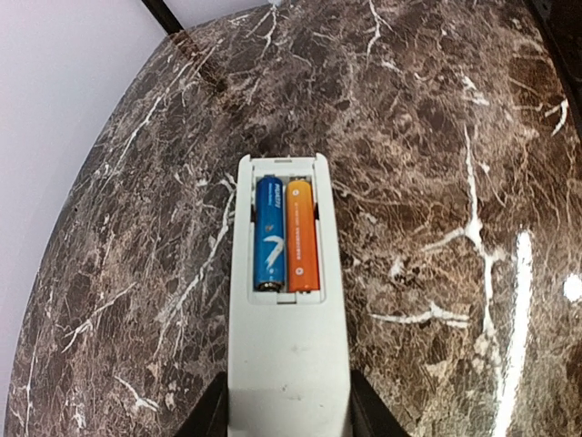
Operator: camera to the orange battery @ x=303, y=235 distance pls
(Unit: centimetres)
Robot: 10.4 cm
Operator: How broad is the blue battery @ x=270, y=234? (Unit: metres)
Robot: 0.011 m
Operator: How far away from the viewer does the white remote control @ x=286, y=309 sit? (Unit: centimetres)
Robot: 9.0 cm
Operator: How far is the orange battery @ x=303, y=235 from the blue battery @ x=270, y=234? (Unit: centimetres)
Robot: 1.1 cm
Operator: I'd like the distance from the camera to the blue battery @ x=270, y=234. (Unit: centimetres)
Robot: 10.5 cm
